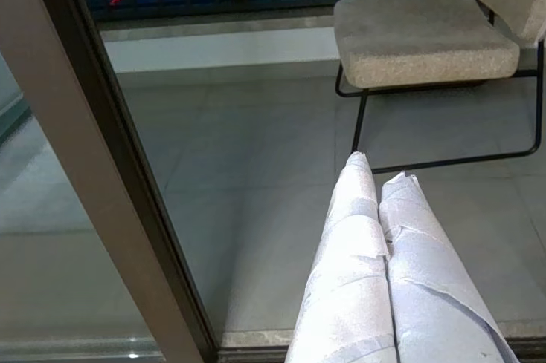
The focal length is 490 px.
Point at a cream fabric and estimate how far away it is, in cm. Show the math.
Location: (415, 39)
Edge pixels: (337, 44), (499, 32)
Span in the image = √((499 − 337)² + (44 − 32)²) = 162 px
True span ≈ 52.3 cm
Distance = focal length × true span ÷ span in the image = 490 × 52.3 ÷ 162 = 158.2 cm
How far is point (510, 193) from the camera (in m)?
1.574
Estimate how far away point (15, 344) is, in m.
1.134
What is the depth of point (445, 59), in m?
1.443
